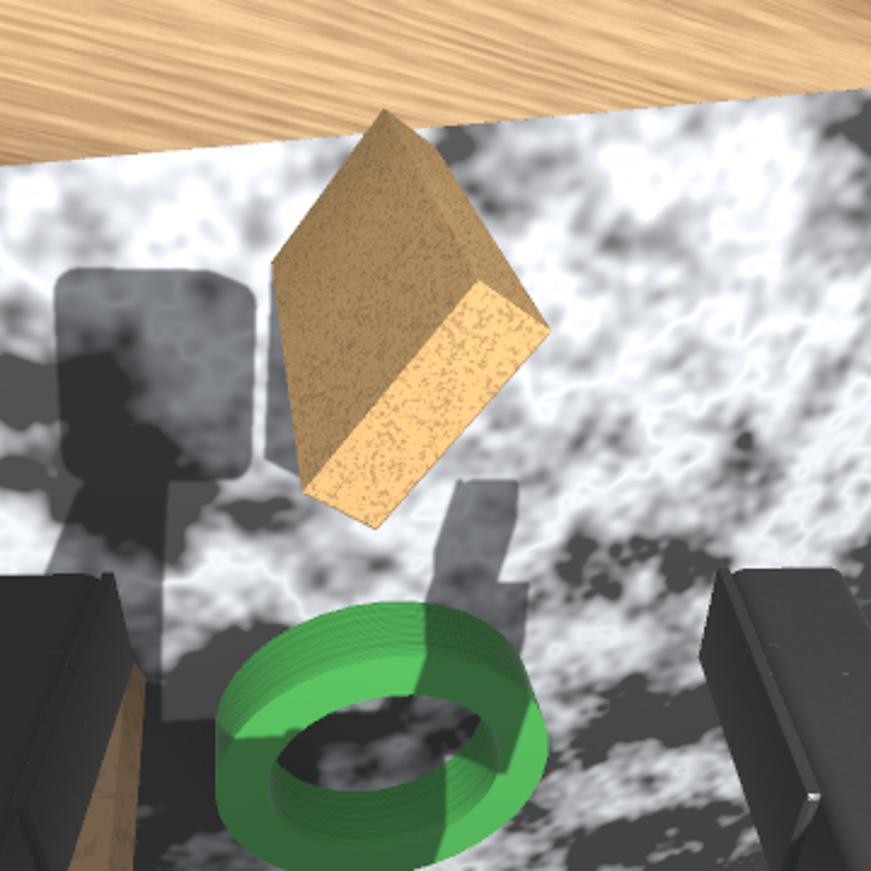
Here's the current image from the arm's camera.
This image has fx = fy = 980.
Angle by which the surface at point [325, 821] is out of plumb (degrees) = 0 degrees
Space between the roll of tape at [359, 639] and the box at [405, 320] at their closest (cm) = 10.7cm
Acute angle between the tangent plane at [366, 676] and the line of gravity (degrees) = 89 degrees
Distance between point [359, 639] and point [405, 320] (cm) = 15.8cm
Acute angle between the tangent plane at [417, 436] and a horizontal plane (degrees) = 0 degrees
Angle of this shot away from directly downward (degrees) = 35 degrees
